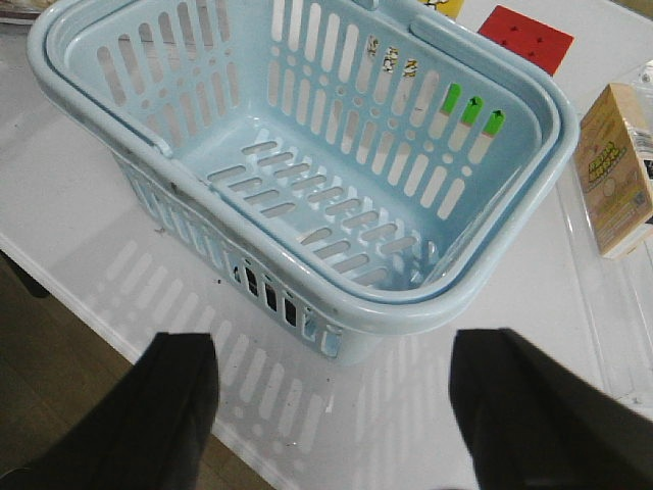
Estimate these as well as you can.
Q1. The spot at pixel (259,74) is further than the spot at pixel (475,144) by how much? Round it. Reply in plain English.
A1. Measured from the camera, the spot at pixel (259,74) sits behind the spot at pixel (475,144) by 9 cm.

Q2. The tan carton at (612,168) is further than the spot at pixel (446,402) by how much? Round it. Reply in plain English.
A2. Measured from the camera, the tan carton at (612,168) sits behind the spot at pixel (446,402) by 8 cm.

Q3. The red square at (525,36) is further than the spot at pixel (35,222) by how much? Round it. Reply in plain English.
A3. Measured from the camera, the red square at (525,36) sits behind the spot at pixel (35,222) by 8 cm.

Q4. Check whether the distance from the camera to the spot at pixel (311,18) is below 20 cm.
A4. nope

